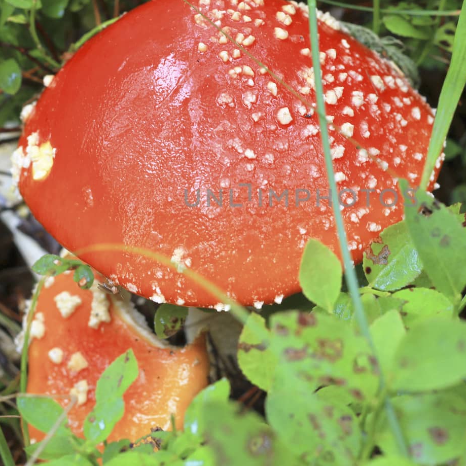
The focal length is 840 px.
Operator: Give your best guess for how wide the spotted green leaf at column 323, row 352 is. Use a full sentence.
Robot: The real-world width of the spotted green leaf at column 323, row 352 is close to 0.012 meters.
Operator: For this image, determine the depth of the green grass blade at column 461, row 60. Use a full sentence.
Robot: In camera coordinates, the green grass blade at column 461, row 60 has a depth of 0.214 meters.
